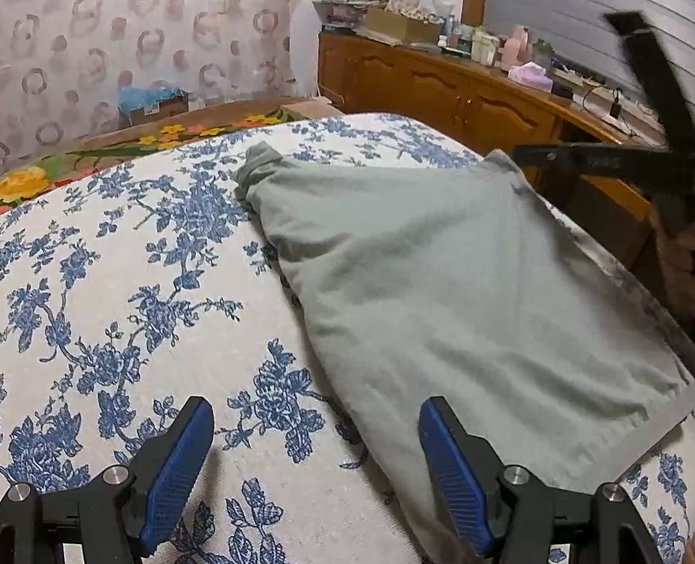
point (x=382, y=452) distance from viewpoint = 0.11 metres
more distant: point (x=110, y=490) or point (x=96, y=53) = point (x=96, y=53)
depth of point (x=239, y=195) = 0.24 metres
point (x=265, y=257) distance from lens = 0.20 metres
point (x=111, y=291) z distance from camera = 0.17 metres
